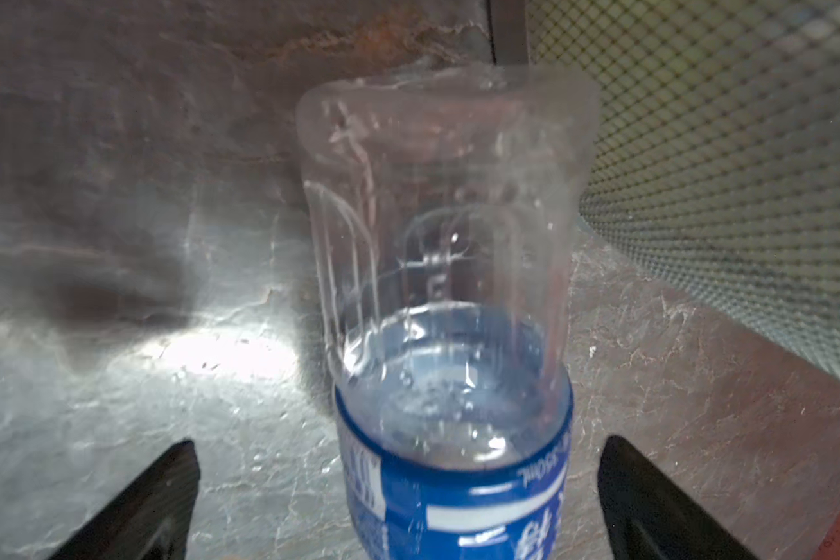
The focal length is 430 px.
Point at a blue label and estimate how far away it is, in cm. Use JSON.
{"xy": [460, 531], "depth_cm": 9.5}
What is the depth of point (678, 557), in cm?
6.9
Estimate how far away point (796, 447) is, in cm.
37.1
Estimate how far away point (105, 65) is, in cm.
9.5
